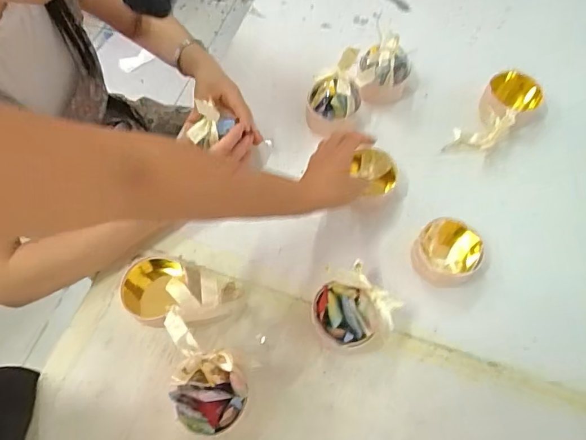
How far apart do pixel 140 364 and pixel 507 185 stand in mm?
574

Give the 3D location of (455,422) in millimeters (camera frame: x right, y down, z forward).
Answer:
(189, 235, 521)

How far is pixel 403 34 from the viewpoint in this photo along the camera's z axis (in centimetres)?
78.2

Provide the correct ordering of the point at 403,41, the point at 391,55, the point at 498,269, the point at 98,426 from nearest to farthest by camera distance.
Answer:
the point at 98,426
the point at 498,269
the point at 391,55
the point at 403,41

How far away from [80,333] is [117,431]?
0.132m

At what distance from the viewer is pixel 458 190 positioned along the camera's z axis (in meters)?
0.660

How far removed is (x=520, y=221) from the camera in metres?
0.656

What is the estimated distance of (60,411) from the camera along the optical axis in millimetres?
540

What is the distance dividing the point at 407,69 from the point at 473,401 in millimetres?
485

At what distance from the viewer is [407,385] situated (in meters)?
0.541

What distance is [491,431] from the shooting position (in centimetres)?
51.8

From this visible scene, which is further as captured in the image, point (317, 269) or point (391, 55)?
point (391, 55)

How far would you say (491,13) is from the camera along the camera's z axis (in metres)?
0.847

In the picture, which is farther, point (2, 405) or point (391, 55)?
point (391, 55)

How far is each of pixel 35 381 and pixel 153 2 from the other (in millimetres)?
466

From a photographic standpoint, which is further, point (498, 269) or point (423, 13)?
point (423, 13)

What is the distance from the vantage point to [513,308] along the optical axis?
0.595 metres

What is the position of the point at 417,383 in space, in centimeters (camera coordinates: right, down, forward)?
(15.1, 19.7, 54.1)

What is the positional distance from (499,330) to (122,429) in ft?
1.574

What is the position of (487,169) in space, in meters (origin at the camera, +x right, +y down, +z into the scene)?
(0.293, -0.076, 0.678)

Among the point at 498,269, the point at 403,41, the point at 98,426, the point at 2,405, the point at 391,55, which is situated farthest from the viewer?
the point at 403,41

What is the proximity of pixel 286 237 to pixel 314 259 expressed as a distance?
0.049 m

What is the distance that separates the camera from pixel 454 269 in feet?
1.919
